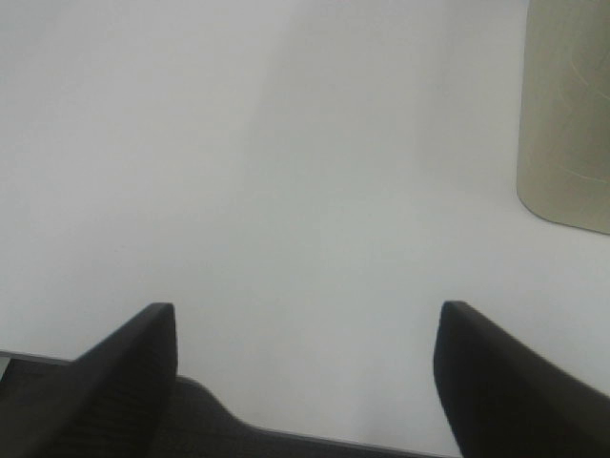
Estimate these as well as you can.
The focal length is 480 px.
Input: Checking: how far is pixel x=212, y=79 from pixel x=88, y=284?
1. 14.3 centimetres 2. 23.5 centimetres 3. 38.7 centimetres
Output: 2.
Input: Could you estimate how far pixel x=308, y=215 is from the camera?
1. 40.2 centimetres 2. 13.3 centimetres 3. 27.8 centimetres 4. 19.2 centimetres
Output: 1.
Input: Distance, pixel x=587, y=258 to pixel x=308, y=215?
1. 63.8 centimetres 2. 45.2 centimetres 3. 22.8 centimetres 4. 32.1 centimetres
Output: 3.
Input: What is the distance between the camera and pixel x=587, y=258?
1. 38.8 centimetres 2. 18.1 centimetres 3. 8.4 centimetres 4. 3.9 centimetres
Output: 1.
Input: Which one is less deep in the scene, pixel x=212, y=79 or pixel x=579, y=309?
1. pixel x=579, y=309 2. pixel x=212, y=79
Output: 1.
